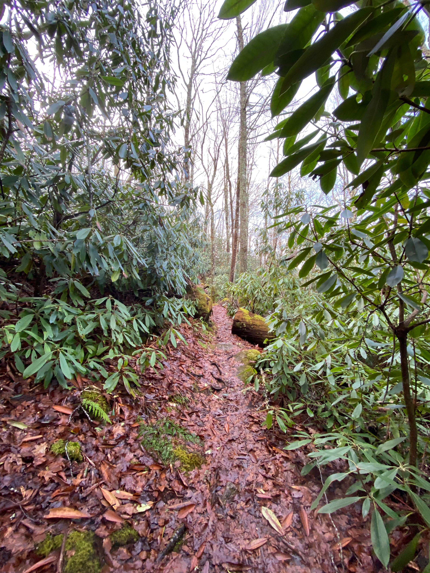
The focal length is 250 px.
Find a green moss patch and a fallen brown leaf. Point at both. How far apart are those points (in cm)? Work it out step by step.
Green moss patch: pixel (170, 443), depth ≈ 140.1 cm
Fallen brown leaf: pixel (66, 513), depth ≈ 102.1 cm
Offset in the image plane ≈ 36.0 cm
Depth offset = 140.1 − 102.1 = 38.0 cm
Total distance = √(offset in the image plane² + depth offset²) = √(36.0² + 38.0²) = 52.3 cm
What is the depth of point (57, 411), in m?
1.28
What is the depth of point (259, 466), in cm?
138.1
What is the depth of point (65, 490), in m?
1.07
